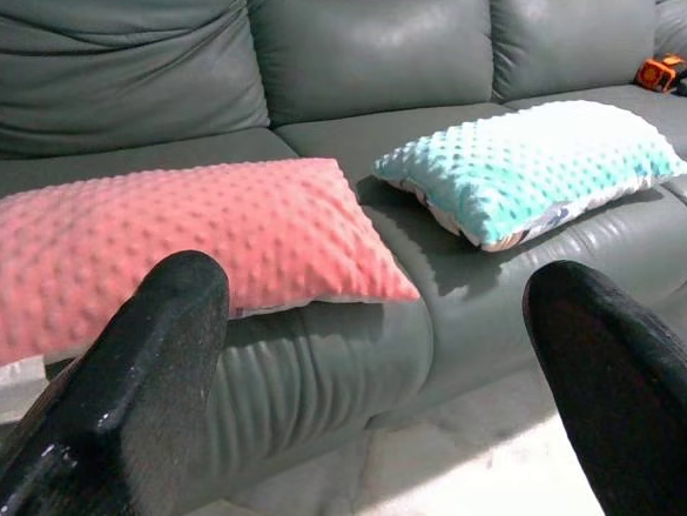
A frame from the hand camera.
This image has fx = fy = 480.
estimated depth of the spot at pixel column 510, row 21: 1034mm
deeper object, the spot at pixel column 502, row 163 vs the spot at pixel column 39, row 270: the spot at pixel column 502, row 163
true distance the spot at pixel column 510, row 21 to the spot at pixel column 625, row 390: 1152mm
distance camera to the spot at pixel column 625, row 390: 69mm
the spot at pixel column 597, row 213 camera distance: 706mm
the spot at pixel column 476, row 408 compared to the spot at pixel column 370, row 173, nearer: the spot at pixel column 370, row 173
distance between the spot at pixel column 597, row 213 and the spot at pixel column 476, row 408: 452mm
